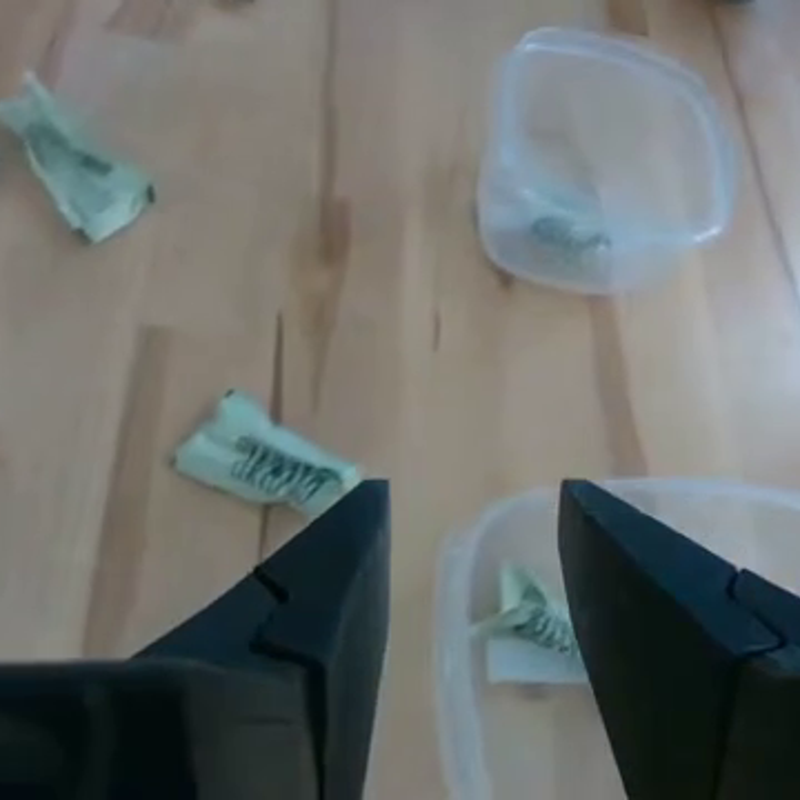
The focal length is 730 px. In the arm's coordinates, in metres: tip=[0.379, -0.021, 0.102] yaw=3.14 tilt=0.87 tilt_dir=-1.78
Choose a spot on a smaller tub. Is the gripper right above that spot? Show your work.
Smaller tub: at (605, 156)
Going straight down, the gripper lands at: (367, 642)
Gap right in the image ≈ 0.099 m
Gap up in the image ≈ 0.209 m
Image right, in the arm's axes = (cos(yaw), sin(yaw)) = (cos(3.14), sin(3.14)) = (-1.000, 0.002)
Image up, in the arm's axes = (-sin(yaw), cos(yaw)) = (-0.002, -1.000)
Move = gap right × image right + gap up × image up = 0.099 × (-1.000, 0.002) + 0.209 × (-0.002, -1.000) = (-0.099, -0.209) m
Target = tip + move = (0.379, -0.021) + (-0.099, -0.209) = (0.280, -0.230) m
Length of the move = √((-0.099)² + (-0.209)²) = 0.231 m
Lined up (within 0.02 m)? 0.231 ≥ 0.02, so no
